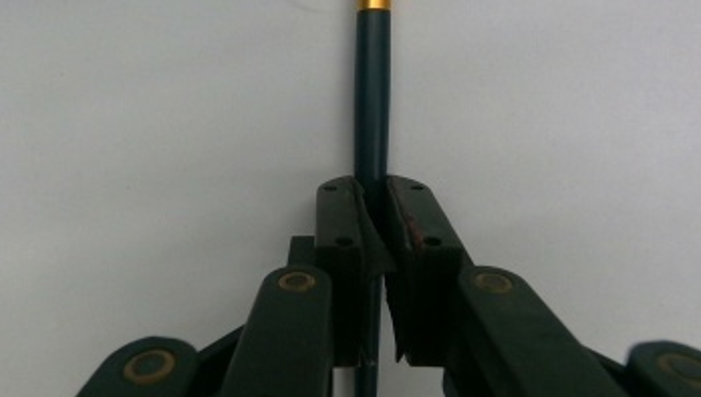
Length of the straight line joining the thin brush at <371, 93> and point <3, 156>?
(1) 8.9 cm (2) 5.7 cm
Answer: (1) 8.9 cm
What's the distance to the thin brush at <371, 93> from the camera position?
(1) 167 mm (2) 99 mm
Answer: (2) 99 mm
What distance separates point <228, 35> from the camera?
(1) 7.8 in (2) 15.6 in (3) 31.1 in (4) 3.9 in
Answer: (4) 3.9 in
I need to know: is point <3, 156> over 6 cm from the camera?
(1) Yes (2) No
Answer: (1) Yes
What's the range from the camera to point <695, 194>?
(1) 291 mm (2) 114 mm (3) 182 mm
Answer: (2) 114 mm
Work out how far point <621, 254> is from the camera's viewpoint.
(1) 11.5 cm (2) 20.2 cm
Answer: (1) 11.5 cm
